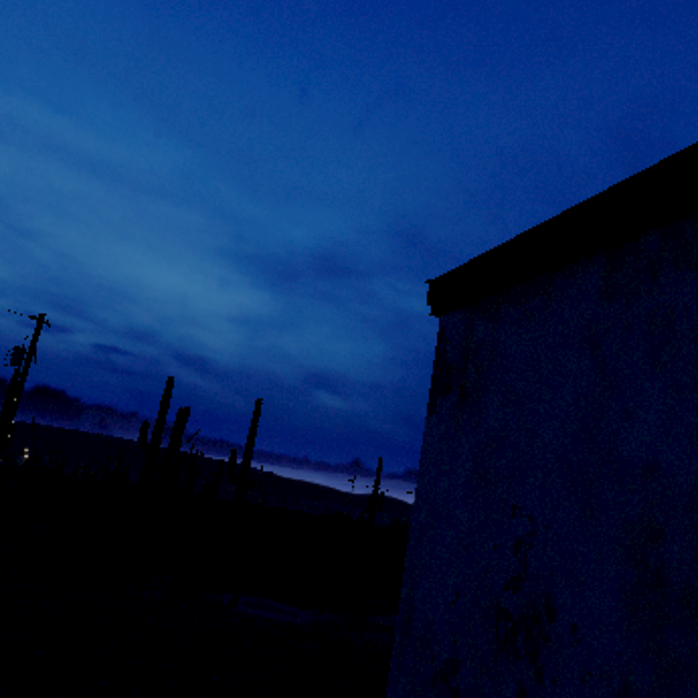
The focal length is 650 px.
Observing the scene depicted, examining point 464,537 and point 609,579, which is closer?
point 609,579

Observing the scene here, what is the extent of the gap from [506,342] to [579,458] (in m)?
0.97

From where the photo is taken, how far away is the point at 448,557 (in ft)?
12.3

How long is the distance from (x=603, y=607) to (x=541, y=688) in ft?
1.74

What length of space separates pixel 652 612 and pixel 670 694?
0.88 ft

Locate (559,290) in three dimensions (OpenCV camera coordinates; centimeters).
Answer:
(112, -31, 333)

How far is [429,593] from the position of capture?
3.86 meters

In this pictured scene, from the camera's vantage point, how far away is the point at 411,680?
3831 millimetres

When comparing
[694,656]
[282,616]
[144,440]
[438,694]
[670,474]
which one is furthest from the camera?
[144,440]

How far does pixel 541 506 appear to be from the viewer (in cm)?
307

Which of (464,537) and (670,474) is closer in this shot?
(670,474)

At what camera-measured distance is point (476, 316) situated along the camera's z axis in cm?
411

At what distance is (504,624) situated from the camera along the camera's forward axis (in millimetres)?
3134

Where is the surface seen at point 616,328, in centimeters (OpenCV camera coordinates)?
(123, -9, 286)

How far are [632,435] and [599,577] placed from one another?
0.60 meters

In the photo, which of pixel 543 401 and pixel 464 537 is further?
pixel 464 537

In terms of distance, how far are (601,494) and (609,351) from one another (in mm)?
641

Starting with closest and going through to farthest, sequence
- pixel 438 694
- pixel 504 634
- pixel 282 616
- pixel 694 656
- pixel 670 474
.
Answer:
pixel 694 656
pixel 670 474
pixel 504 634
pixel 438 694
pixel 282 616

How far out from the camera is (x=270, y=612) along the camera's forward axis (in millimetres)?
18228

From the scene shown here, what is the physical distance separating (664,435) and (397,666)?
2.43m

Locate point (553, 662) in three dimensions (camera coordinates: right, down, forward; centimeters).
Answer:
(89, 135, 276)

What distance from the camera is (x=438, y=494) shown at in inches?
159

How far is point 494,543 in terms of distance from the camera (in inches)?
132
